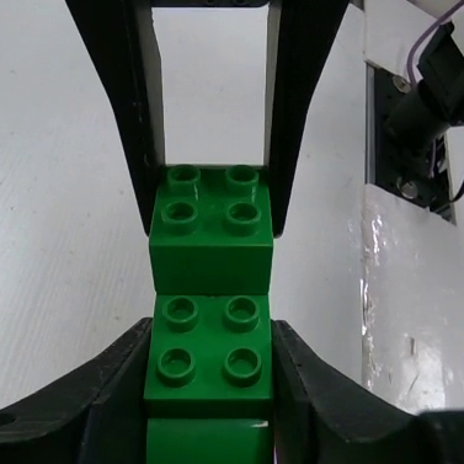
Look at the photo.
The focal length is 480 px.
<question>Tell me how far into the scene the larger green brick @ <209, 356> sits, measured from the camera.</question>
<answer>12.2 cm</answer>
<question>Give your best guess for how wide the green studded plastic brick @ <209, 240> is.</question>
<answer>3.1 cm</answer>
